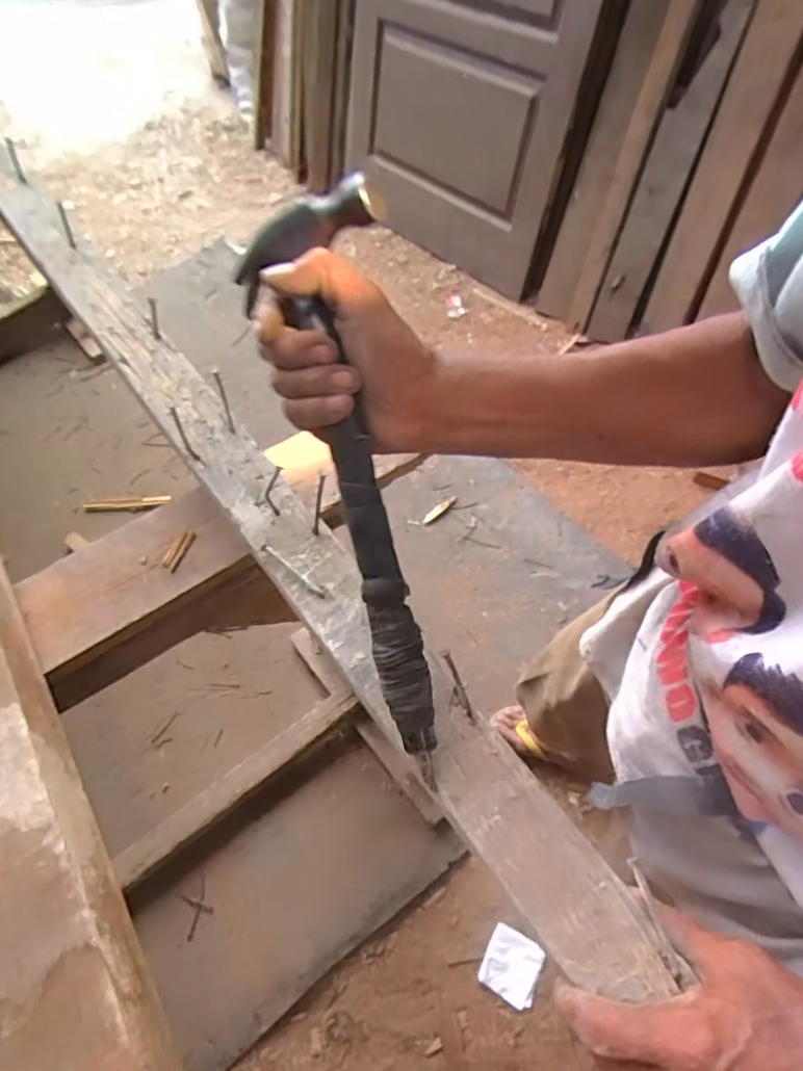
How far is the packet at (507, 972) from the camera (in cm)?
102.3
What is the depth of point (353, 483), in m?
0.329
